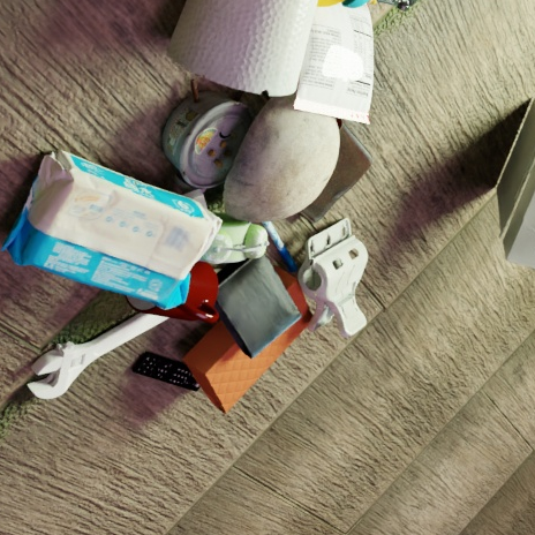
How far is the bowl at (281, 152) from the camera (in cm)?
117.7
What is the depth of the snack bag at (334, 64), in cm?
115.9
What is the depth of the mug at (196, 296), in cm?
119.9
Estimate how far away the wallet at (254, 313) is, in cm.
130.8
